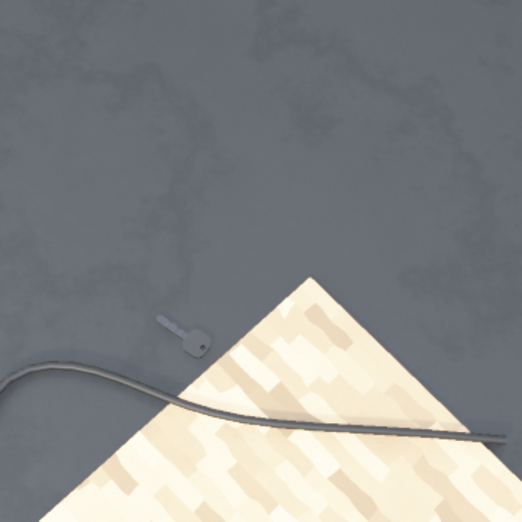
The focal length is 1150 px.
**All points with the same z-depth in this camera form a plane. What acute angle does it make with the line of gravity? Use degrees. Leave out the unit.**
69

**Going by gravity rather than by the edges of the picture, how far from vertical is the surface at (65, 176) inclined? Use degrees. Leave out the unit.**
90

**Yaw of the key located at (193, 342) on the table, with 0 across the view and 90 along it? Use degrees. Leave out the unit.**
35

